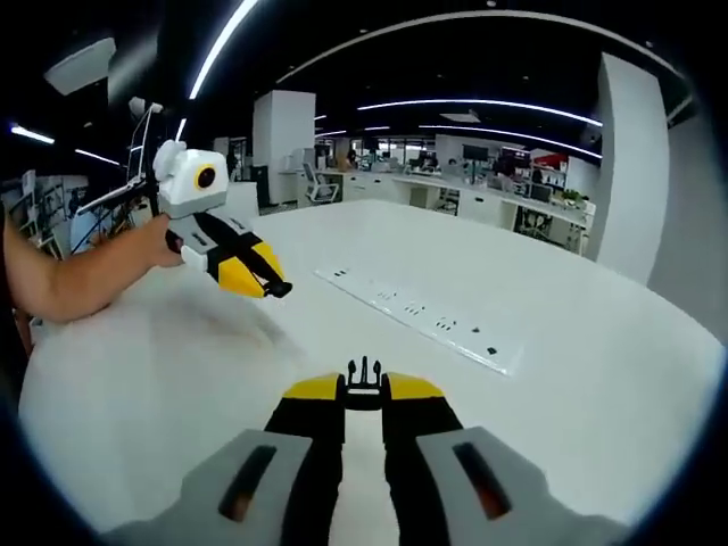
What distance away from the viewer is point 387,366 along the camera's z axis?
0.634ft

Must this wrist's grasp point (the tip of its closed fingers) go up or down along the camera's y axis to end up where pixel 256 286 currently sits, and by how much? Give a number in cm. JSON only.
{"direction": "up", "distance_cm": 4.3}

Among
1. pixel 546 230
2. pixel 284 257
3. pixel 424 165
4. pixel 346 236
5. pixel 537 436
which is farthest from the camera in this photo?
pixel 424 165

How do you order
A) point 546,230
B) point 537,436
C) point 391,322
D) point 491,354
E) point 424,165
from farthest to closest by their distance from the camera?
point 424,165 > point 546,230 > point 391,322 > point 491,354 > point 537,436

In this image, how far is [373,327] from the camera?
0.796 ft

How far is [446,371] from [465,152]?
5.057 metres

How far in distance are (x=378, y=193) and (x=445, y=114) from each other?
340.6 centimetres

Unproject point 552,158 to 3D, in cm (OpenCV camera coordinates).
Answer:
(442.4, -263.9, 386.3)

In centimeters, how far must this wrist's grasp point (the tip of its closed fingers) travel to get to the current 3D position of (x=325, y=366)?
8.1

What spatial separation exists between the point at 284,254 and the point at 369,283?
0.591ft

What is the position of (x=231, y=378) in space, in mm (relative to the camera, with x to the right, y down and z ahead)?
(-112, 91, 167)

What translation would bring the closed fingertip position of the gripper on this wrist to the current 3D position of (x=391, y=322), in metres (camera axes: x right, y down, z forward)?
(0.019, -0.001, 0.122)

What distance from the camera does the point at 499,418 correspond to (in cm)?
13.6

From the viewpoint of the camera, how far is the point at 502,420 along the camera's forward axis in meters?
0.134

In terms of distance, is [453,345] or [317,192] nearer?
[453,345]

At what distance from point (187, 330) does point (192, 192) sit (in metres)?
0.149

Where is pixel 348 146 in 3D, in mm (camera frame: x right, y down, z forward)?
(-321, -2708, 4709)

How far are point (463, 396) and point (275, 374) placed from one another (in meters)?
0.154

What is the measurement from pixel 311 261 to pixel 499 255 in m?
0.377

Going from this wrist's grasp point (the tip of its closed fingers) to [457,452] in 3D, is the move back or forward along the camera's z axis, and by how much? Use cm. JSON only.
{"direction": "back", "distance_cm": 7.9}

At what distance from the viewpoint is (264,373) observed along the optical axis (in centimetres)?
17.7

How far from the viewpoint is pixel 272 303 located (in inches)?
10.76

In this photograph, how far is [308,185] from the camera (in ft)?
10.756

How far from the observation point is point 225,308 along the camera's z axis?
25.5 cm

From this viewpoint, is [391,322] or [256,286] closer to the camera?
[256,286]

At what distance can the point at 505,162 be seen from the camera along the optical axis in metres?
3.358

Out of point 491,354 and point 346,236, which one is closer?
point 491,354
